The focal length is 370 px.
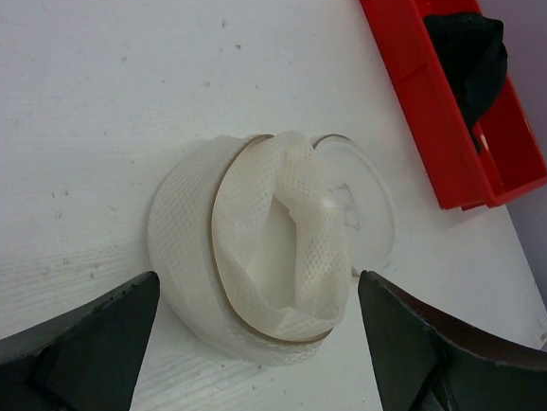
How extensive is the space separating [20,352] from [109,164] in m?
0.22

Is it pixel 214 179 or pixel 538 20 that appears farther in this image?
pixel 538 20

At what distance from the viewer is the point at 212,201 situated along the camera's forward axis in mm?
219

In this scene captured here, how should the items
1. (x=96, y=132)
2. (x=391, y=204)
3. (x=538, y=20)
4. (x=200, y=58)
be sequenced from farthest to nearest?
(x=538, y=20), (x=391, y=204), (x=200, y=58), (x=96, y=132)

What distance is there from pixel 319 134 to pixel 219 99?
0.416 feet

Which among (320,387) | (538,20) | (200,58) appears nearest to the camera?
(320,387)

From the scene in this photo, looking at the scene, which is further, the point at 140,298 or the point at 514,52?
the point at 514,52

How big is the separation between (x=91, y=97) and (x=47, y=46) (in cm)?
4.4

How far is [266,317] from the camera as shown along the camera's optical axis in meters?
0.21

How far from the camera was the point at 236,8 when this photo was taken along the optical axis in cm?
40.3

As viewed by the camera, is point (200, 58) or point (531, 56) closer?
point (200, 58)

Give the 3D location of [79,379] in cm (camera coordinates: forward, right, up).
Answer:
(8.8, -4.6, -4.2)

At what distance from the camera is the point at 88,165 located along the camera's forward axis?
263 millimetres

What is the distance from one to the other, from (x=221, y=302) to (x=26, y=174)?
153 mm

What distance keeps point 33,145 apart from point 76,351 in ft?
0.68

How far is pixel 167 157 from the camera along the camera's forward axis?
11.86 inches

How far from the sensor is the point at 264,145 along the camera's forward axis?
0.875ft

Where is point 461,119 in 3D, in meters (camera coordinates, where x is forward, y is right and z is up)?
(0.480, 0.248, 0.113)

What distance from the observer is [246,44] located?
39.6 centimetres

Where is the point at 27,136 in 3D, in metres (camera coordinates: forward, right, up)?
(0.246, -0.161, 0.045)

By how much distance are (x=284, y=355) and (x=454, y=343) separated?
0.17 meters

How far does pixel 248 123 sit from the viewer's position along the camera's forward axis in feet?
1.19

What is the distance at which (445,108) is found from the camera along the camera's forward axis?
49.0cm
